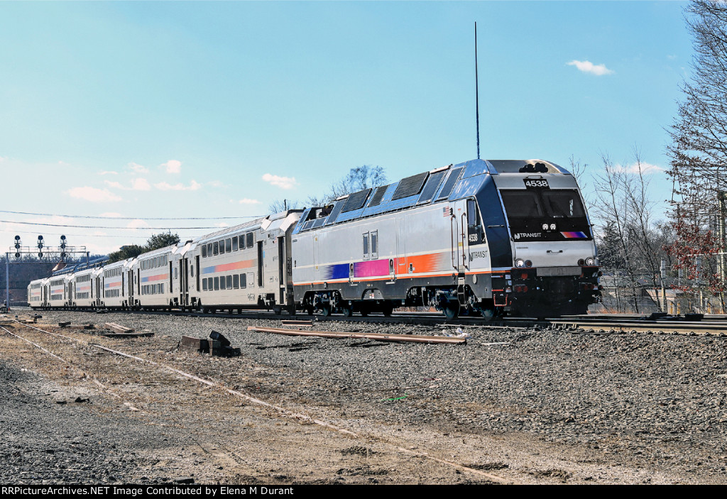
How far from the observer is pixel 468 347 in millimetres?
13133

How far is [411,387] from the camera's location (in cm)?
990

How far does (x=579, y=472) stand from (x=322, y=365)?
7.53 m

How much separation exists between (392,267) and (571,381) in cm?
969

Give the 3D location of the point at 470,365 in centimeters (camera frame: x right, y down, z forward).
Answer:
(176, 192, 1131)

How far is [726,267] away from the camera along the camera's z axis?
1284 inches

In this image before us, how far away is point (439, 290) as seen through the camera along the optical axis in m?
17.2

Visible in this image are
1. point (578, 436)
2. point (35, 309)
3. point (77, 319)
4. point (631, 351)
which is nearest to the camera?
point (578, 436)

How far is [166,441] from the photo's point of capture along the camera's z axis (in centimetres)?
644

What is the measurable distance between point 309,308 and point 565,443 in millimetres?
18838

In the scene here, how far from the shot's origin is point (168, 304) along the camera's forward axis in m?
40.0

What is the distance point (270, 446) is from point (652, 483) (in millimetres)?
3228

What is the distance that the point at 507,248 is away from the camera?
1491cm

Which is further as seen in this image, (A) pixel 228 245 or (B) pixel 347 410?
(A) pixel 228 245

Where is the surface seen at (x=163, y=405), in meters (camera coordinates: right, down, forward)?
(-2.51, 1.96, 8.64)

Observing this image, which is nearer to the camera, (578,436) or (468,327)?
(578,436)

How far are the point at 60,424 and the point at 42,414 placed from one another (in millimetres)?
799

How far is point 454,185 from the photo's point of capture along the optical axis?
16.5 meters

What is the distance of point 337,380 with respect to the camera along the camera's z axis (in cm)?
1080

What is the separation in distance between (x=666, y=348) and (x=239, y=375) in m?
6.96

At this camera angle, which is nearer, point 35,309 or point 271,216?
point 271,216

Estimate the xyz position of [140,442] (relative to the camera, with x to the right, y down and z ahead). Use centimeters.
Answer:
(-207, 180, 639)

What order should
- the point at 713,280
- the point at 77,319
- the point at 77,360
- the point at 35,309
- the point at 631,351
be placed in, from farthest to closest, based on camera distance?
the point at 35,309
the point at 77,319
the point at 713,280
the point at 77,360
the point at 631,351
